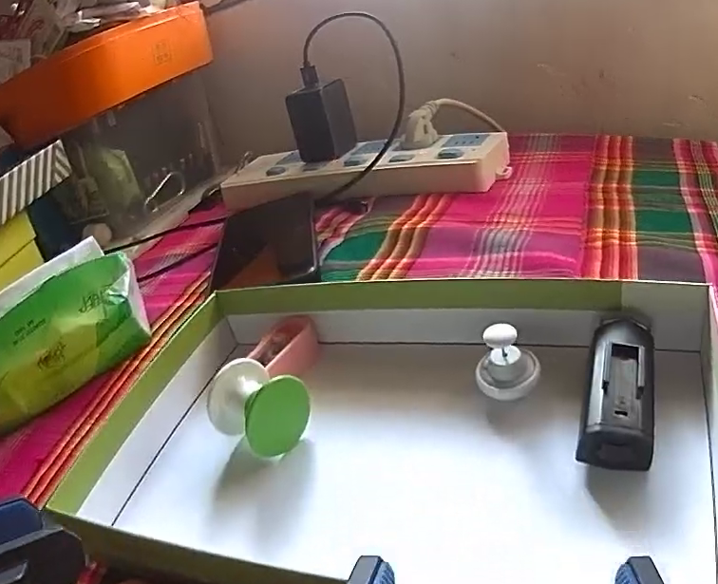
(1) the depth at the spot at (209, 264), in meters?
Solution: Depth: 0.442 meters.
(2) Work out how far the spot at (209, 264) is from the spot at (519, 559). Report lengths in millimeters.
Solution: ~341 millimeters
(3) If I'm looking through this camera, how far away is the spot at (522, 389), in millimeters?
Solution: 215 millimeters.
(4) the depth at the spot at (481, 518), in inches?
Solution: It's 7.1 inches away.
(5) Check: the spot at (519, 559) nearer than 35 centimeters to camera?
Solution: Yes
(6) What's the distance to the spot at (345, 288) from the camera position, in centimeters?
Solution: Somewhere near 27.4 centimeters.
